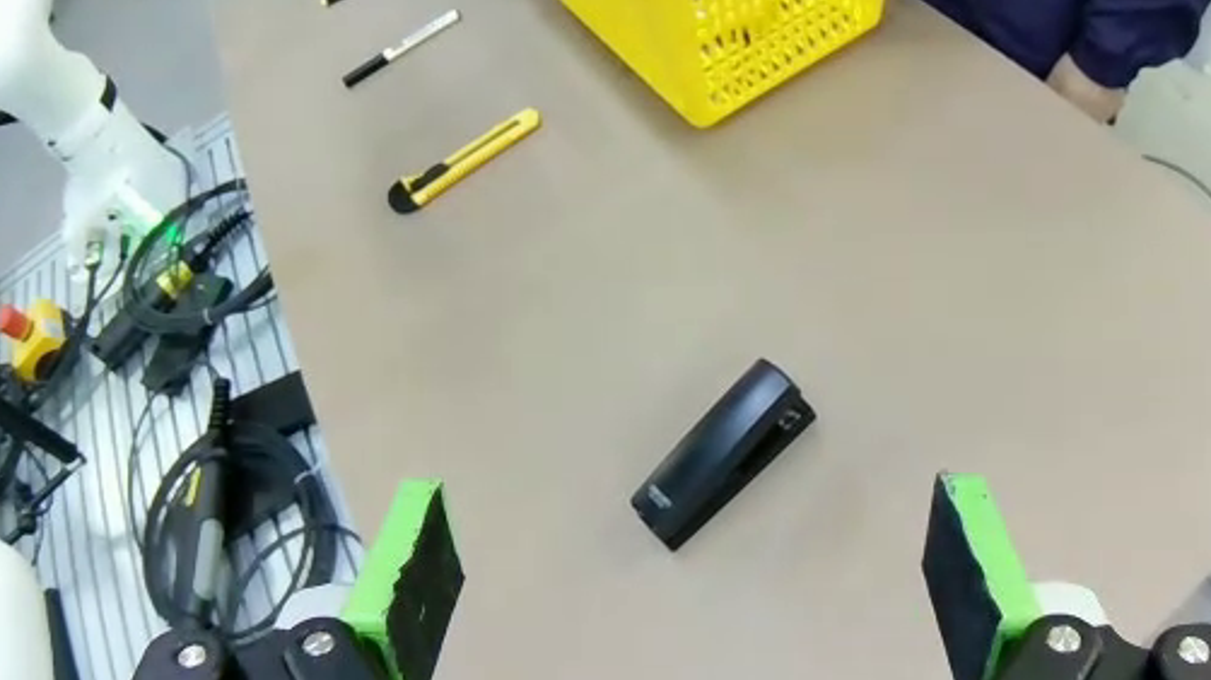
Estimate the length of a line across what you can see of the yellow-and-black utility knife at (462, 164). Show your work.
Real size ≈ 14.4 cm
Endpoints: (392, 204), (541, 120)
Size in pixels = √((541 - 392)² + (204 - 120)²) = 171 px
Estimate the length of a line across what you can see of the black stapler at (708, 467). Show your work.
Real size ≈ 11.3 cm
Endpoints: (648, 528), (792, 384)
Size in pixels = √((792 - 648)² + (528 - 384)²) = 204 px
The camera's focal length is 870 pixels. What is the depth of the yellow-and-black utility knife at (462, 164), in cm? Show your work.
Distance = focal length × real size / size in pixels = 870 × 14.4 / 171 = 73.3 cm
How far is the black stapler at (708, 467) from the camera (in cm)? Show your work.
Distance = focal length × real size / size in pixels = 870 × 11.3 / 204 = 48.2 cm
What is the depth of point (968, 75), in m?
0.659
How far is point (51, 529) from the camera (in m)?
0.744
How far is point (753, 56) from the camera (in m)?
0.644
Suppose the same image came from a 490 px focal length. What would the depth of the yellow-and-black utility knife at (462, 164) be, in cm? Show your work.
Distance = focal length × real size / size in pixels = 490 × 14.4 / 171 = 41.3 cm
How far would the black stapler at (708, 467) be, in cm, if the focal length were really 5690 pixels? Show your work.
Distance = focal length × real size / size in pixels = 5690 × 11.3 / 204 = 315.2 cm
